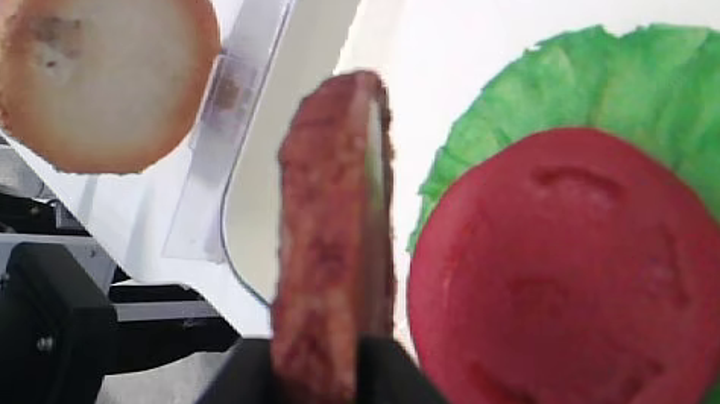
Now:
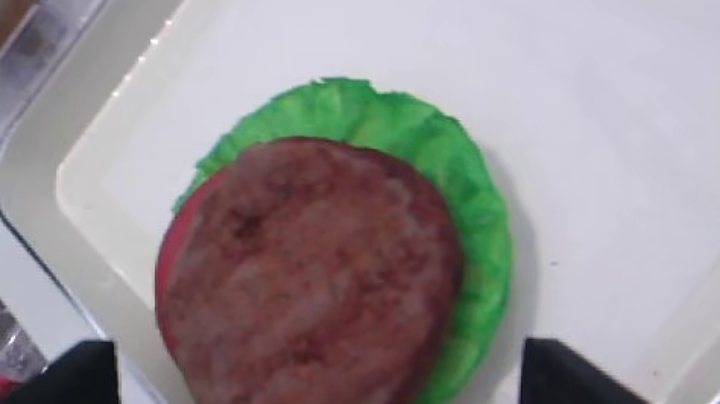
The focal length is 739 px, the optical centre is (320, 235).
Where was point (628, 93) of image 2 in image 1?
out of view
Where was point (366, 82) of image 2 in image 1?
[598, 28]
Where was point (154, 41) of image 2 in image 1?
[342, 54]
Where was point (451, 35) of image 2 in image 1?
out of view
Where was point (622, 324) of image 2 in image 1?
out of view
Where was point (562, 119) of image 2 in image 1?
out of view
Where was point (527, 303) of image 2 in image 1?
out of view
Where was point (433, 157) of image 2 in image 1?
out of view
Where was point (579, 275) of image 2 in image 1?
out of view
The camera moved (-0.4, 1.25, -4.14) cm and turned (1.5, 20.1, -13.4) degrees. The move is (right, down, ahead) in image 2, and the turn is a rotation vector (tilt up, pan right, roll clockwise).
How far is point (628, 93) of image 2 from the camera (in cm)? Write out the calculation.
In image 1: out of view, so can't triangulate
Depth ≈ 22.9 cm
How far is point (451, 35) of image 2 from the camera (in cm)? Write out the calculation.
In image 1: out of view, so can't triangulate
Depth ≈ 25.7 cm
